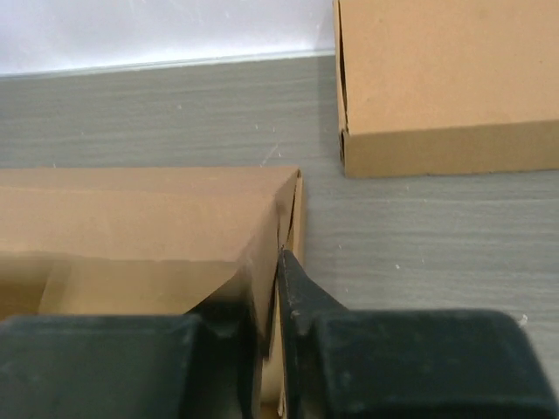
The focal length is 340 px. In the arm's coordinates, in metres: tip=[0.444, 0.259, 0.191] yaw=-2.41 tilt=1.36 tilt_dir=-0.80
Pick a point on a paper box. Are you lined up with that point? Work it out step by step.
Paper box: at (449, 86)
Going straight down, the gripper lands at: (306, 323)
Offset right in the picture ≈ 0.141 m
Offset up in the picture ≈ 0.185 m
Picture right, in the arm's axes = (cos(yaw), sin(yaw)) = (cos(-2.41), sin(-2.41)) = (-0.744, -0.668)
Picture up, in the arm's axes = (-sin(yaw), cos(yaw)) = (0.668, -0.744)
Move = offset right × picture right + offset up × picture up = 0.141 × (-0.744, -0.668) + 0.185 × (0.668, -0.744) = (0.019, -0.232) m
Goal = tip + move = (0.444, 0.259) + (0.019, -0.232) = (0.463, 0.027) m
Distance to move = √(0.019² + (-0.232)²) = 0.233 m
Lined up (within 0.02 m)? 0.233 ≥ 0.02, so no
